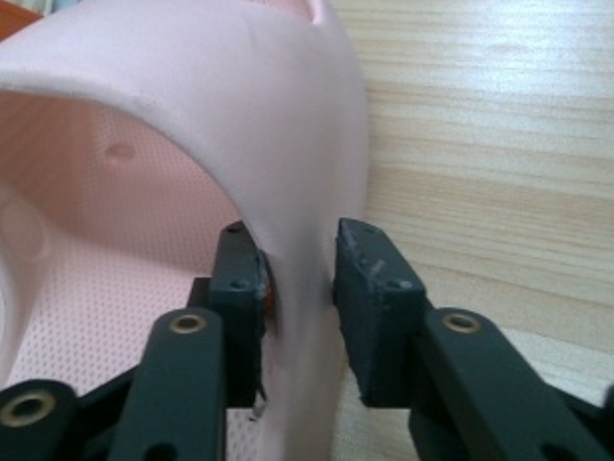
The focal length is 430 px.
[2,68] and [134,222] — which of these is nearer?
[2,68]

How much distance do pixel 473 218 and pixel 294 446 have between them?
8.8 cm

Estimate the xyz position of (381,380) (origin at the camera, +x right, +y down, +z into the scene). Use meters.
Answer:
(0.013, 0.026, 0.077)

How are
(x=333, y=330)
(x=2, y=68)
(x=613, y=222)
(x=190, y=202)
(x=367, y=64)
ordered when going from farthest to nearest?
(x=367, y=64)
(x=190, y=202)
(x=613, y=222)
(x=333, y=330)
(x=2, y=68)

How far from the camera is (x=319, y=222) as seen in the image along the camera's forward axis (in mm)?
98

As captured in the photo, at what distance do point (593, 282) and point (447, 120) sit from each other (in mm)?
69

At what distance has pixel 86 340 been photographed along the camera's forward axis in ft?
0.41

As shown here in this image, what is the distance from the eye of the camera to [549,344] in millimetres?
121

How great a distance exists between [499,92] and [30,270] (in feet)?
0.55

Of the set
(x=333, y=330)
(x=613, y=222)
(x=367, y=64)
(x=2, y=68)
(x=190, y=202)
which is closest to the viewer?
(x=2, y=68)

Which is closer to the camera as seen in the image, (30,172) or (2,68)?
(2,68)

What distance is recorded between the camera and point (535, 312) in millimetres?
125

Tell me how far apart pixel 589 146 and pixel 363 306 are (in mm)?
111

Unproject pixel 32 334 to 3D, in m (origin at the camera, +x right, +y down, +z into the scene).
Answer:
(-0.085, 0.032, 0.126)

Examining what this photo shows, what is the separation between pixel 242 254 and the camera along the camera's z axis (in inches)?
3.30

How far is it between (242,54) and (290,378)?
0.07 metres

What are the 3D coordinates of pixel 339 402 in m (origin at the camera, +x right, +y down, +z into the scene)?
(0.008, 0.044, 0.111)

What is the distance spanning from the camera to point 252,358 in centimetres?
7.4

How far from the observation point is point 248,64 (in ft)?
0.29

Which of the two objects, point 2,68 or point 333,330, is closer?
point 2,68

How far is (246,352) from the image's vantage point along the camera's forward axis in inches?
2.90

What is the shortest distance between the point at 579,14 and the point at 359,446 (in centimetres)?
17.3

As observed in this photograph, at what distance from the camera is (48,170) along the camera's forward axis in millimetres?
121
